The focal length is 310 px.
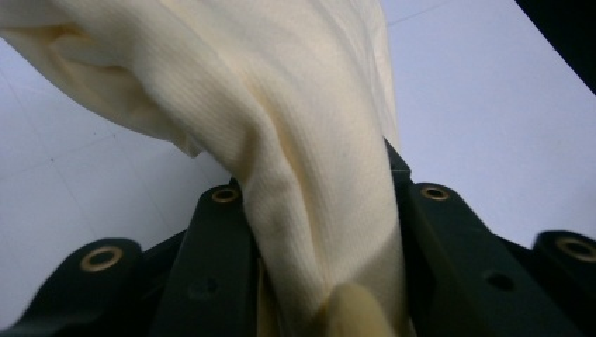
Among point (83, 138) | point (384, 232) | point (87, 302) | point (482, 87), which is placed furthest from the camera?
point (482, 87)

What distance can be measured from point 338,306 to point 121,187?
0.462 ft

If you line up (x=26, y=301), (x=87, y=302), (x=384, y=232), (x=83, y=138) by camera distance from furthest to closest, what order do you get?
(x=83, y=138), (x=26, y=301), (x=384, y=232), (x=87, y=302)

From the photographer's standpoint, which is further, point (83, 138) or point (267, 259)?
point (83, 138)

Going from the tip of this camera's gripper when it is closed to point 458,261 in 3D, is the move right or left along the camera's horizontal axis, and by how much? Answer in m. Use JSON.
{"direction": "right", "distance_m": 0.025}

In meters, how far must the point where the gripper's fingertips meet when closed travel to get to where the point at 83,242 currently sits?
0.122

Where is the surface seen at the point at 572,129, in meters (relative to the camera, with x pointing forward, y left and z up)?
(0.305, -0.276, 0.039)

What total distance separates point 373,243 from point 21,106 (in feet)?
0.622

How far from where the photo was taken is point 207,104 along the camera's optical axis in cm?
6.1

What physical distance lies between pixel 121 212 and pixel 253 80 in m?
0.131

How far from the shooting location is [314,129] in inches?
2.52

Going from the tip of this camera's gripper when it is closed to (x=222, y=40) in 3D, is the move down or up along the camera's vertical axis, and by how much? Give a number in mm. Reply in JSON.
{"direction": "up", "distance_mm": 22}

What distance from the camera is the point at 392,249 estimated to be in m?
0.072

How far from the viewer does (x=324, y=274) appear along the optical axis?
0.066 m

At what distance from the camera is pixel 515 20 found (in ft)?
1.127

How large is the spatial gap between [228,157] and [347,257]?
3.4cm

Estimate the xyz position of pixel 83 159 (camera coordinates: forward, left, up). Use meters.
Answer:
(0.158, 0.112, 0.005)

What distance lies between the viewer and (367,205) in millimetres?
69

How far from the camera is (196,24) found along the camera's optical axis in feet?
0.201

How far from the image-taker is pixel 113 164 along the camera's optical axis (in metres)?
0.161

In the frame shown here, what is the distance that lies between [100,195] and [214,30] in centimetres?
13.2

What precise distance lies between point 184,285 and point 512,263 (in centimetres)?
6.0

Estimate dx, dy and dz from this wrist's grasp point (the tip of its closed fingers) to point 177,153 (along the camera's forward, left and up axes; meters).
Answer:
(0.067, 0.074, 0.004)

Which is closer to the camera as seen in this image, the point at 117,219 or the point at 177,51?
the point at 177,51

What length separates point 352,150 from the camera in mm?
68

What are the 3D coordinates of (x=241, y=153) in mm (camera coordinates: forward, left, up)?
(66, 12, 3)

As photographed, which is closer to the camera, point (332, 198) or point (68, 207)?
point (332, 198)
